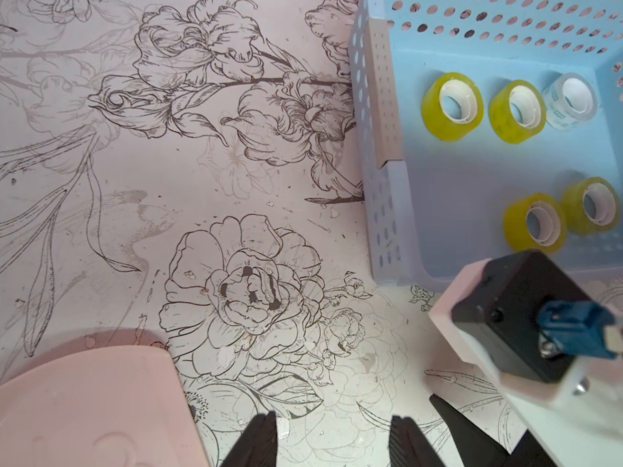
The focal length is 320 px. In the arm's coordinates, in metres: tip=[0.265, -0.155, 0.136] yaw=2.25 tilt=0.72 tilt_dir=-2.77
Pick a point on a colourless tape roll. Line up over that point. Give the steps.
Colourless tape roll: pixel (570, 97)
Going straight down, the gripper lands at: (288, 374)
Error right in the picture: about 0.263 m
Error up in the picture: about 0.231 m
Picture right, in the arm's axes = (cos(yaw), sin(yaw)) = (cos(2.25), sin(2.25)) = (-0.628, 0.778)
Picture up, in the arm's axes = (-sin(yaw), cos(yaw)) = (-0.778, -0.628)
Move = error right * picture right + error up * picture up = 0.263 * (-0.628, 0.778) + 0.231 * (-0.778, -0.628) = (-0.345, 0.060) m
New position = tip + move = (0.265, -0.155) + (-0.345, 0.060) = (-0.080, -0.095) m
Distance to move = sqrt((-0.345)^2 + 0.060^2) = 0.350 m
Lined up before moving (within 0.02 m)? 0.350 >= 0.02, so no
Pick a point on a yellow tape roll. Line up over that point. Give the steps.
Yellow tape roll: pixel (456, 87)
Going straight down, the gripper lands at: (288, 374)
Error right in the picture: about 0.130 m
Error up in the picture: about 0.211 m
Picture right, in the arm's axes = (cos(yaw), sin(yaw)) = (cos(2.25), sin(2.25)) = (-0.628, 0.778)
Picture up, in the arm's axes = (-sin(yaw), cos(yaw)) = (-0.778, -0.628)
Move = error right * picture right + error up * picture up = 0.130 * (-0.628, 0.778) + 0.211 * (-0.778, -0.628) = (-0.246, -0.031) m
New position = tip + move = (0.265, -0.155) + (-0.246, -0.031) = (0.019, -0.186) m
Distance to move = sqrt((-0.246)^2 + (-0.031)^2) = 0.248 m
Lined up before moving (within 0.02 m)? 0.248 >= 0.02, so no
